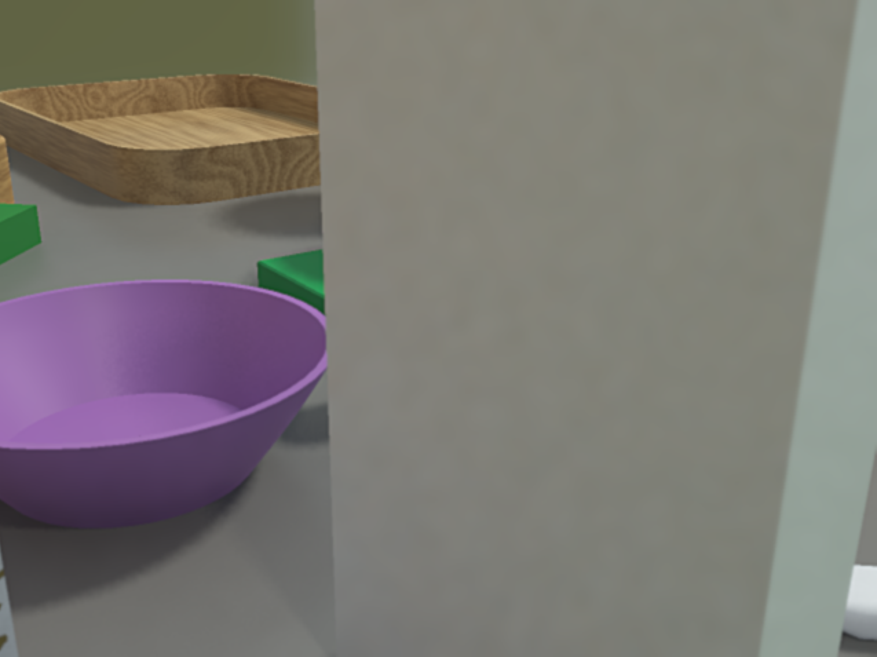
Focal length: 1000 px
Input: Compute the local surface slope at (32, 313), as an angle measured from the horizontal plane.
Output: 60°
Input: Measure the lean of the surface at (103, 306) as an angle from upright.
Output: 31°
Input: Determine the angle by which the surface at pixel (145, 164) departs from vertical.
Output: 0°
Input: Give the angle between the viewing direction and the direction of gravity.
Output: 69°
